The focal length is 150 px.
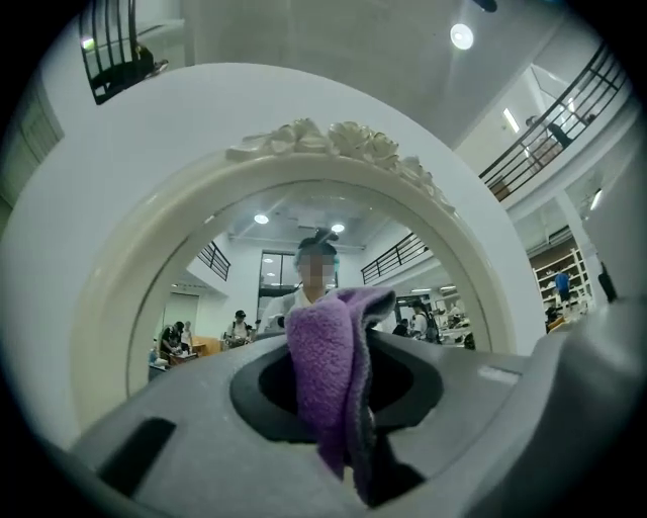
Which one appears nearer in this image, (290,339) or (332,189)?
(290,339)

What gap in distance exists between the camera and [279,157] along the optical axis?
0.132 meters

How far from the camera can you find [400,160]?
0.179 meters

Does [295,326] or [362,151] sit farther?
[362,151]

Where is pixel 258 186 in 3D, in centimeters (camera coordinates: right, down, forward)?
(-6.9, -7.0, 13.7)

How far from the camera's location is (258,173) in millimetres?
128

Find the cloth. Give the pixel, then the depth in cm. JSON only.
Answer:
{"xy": [329, 369], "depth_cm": 6.2}

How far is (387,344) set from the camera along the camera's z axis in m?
0.073

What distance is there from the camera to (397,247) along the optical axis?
17.292ft

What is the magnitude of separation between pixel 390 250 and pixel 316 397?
6026 mm

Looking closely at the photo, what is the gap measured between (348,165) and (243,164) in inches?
4.61

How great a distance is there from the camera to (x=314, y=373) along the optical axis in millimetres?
63

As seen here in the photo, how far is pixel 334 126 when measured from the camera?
158 millimetres

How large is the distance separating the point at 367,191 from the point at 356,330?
0.599 ft

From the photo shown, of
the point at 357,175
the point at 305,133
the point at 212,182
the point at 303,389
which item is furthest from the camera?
the point at 357,175

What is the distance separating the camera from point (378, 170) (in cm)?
17.6

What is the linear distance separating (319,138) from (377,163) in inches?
3.08

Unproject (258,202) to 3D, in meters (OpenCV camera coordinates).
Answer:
(-0.073, -0.058, 0.149)
